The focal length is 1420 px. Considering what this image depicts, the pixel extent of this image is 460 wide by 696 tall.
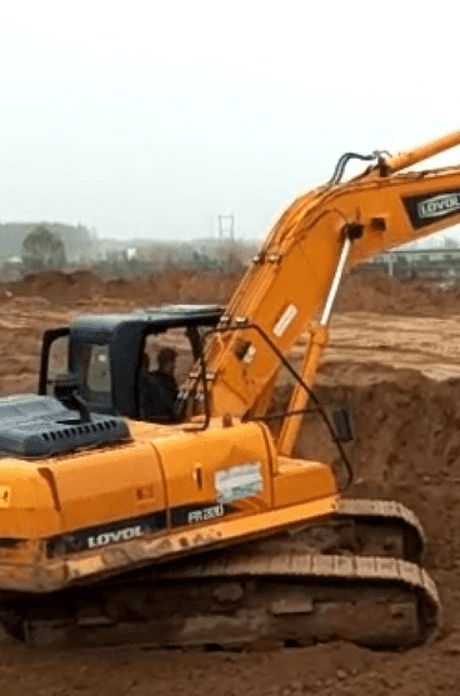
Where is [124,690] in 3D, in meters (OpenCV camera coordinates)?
(-0.54, 1.76, 7.25)

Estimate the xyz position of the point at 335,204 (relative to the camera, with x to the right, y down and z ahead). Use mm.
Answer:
(640, -867, 8626)

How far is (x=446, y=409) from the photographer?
12.6 m

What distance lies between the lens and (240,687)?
23.4ft

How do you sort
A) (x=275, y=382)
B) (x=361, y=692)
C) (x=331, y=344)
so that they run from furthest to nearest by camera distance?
(x=331, y=344) → (x=275, y=382) → (x=361, y=692)

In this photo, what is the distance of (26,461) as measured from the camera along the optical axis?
7264 millimetres

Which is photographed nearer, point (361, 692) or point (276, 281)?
point (361, 692)

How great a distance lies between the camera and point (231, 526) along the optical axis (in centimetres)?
759

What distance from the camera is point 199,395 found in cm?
813

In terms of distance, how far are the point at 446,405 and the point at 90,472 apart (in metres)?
6.07

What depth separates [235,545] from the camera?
7.72 m

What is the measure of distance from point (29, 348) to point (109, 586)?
11.4 metres

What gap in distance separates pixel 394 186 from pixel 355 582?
264cm

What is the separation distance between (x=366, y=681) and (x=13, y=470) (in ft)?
6.80

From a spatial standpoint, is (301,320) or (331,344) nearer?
(301,320)

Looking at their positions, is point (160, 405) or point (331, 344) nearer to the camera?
point (160, 405)

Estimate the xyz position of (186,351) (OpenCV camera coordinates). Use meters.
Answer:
(-0.28, 0.03, 9.28)

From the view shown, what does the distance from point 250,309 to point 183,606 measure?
1810 millimetres

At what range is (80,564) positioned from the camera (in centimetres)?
714

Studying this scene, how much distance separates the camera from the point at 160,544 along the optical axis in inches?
290

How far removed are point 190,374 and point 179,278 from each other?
2494 cm

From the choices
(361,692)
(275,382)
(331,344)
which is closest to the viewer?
(361,692)

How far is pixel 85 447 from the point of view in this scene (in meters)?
7.39
